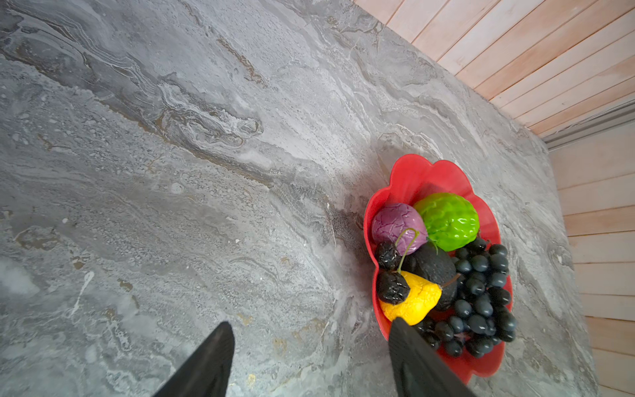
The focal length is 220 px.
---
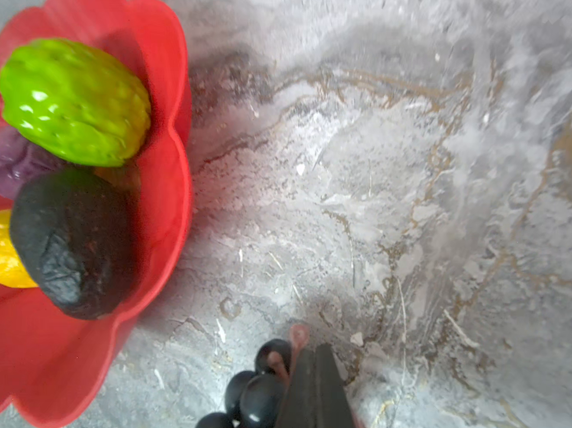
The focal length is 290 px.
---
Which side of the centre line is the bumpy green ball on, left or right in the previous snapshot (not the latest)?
Right.
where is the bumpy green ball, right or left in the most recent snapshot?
Left.
